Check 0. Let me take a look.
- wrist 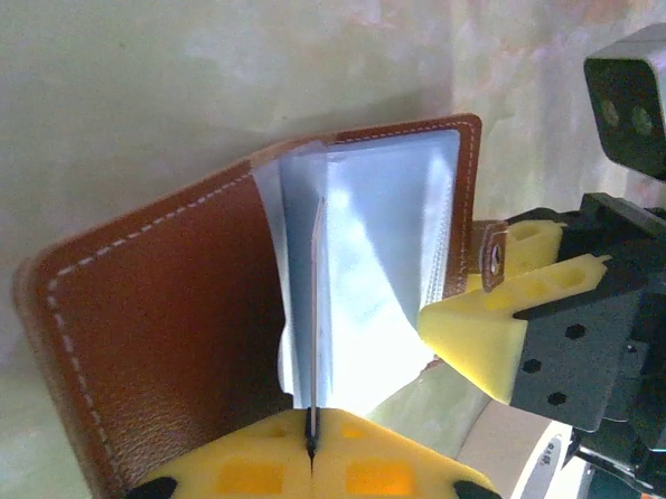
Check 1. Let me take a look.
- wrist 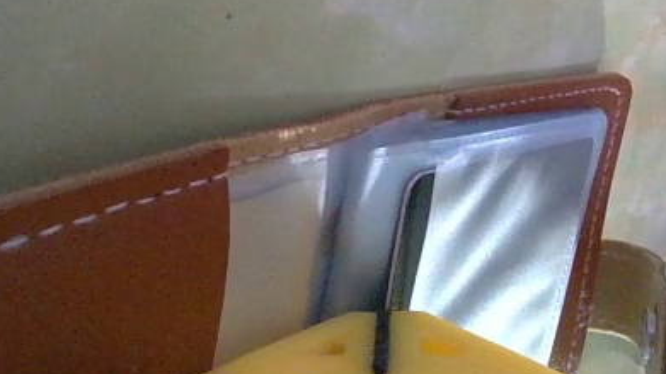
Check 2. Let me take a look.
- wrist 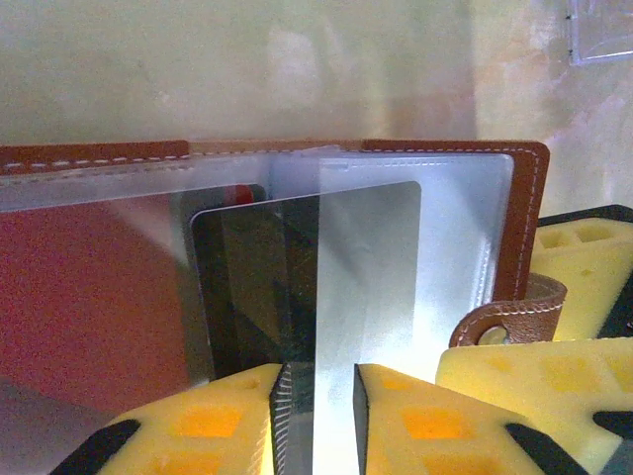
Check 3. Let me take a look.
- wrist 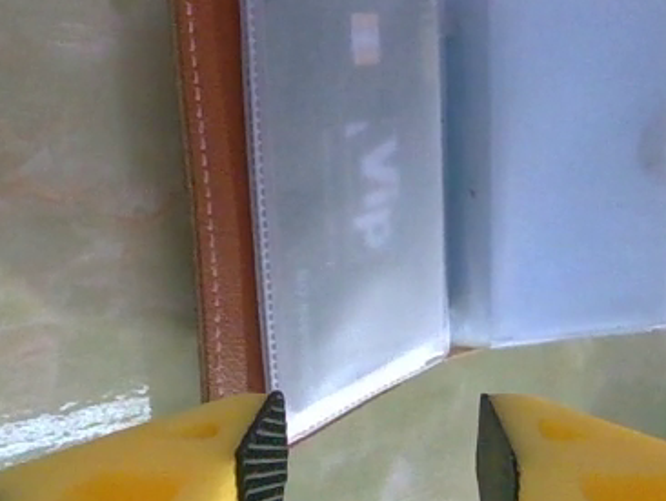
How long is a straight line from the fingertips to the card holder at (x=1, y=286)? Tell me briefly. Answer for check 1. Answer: About 5.4cm from the card holder at (x=1, y=286).
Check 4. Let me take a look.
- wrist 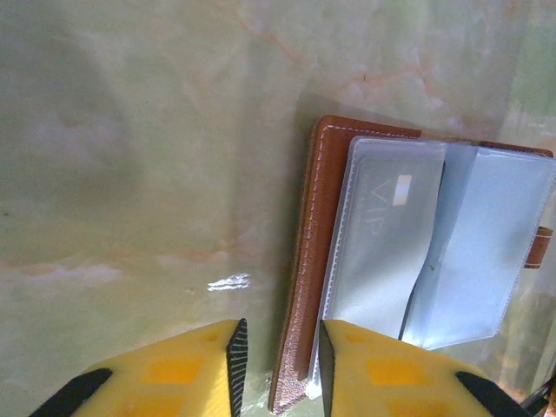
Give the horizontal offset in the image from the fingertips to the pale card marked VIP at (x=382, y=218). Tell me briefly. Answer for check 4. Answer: My estimate is 3.4cm to the right.
